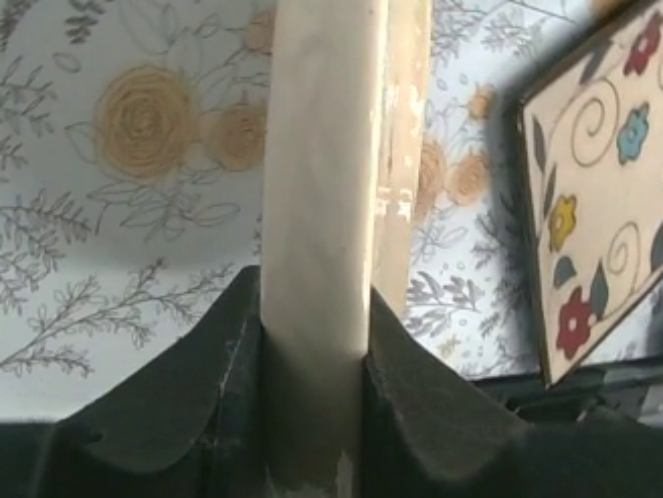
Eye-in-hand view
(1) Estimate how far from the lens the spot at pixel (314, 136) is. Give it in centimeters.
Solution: 10.5
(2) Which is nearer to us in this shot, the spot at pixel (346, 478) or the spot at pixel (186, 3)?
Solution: spot at pixel (346, 478)
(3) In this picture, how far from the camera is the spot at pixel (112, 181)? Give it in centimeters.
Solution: 26.4
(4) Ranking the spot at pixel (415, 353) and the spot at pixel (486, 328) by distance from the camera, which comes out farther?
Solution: spot at pixel (486, 328)
